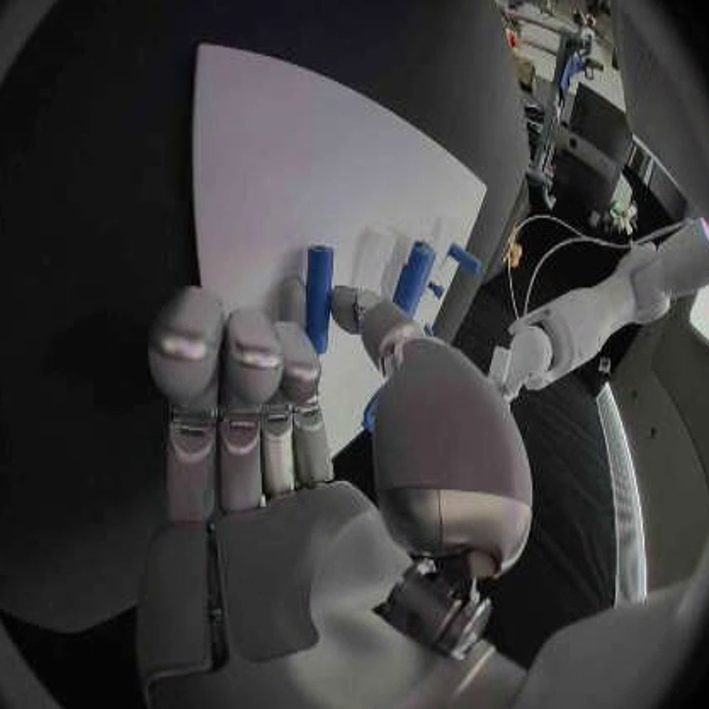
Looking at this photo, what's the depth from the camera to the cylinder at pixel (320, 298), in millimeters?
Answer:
133 mm or so.
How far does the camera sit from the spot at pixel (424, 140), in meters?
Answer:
0.144 m from the camera.
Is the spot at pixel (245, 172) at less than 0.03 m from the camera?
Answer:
no
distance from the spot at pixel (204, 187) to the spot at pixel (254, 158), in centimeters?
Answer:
I'd say 2.3 cm.
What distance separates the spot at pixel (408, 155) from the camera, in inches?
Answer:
About 5.6 in.
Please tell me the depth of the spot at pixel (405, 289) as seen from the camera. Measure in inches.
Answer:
7.7 in from the camera.
